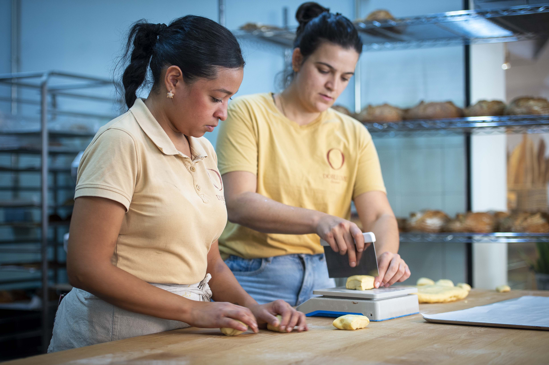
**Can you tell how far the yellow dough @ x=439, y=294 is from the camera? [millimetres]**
2125

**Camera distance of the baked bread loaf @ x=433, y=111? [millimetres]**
3229

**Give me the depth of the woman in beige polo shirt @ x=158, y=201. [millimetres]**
1651

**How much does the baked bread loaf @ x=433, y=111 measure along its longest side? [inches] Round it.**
9

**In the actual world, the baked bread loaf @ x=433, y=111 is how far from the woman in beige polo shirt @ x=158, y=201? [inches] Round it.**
73

